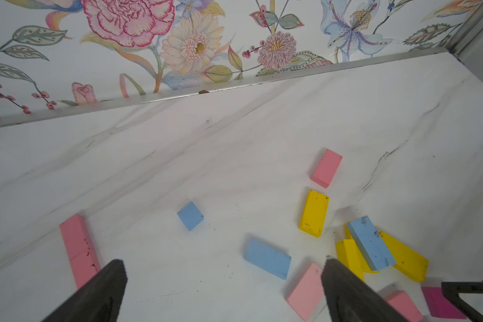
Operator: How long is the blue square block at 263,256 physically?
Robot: roughly 6.1cm
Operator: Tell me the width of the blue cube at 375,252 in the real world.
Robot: roughly 3.3cm
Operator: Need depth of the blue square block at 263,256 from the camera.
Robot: roughly 28.6cm
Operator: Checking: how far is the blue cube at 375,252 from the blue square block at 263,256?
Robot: roughly 14.5cm
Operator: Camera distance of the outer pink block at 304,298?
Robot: roughly 26.1cm
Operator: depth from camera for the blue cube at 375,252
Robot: roughly 26.8cm
